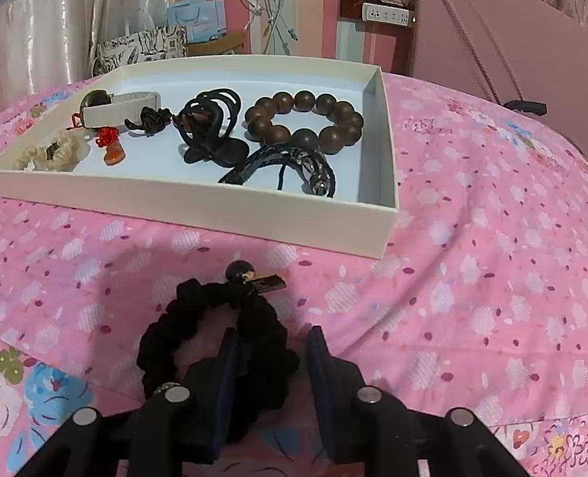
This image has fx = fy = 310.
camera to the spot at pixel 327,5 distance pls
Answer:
Roughly 31.2 in.
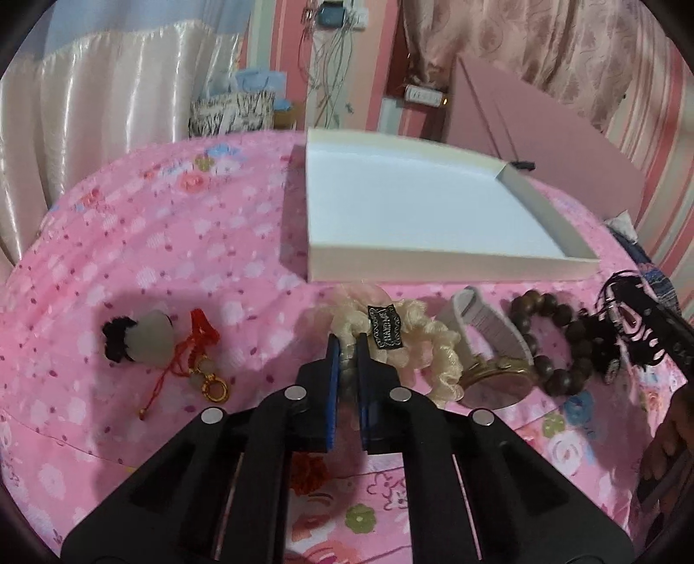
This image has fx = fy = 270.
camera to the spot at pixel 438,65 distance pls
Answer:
Roughly 30.4 in.
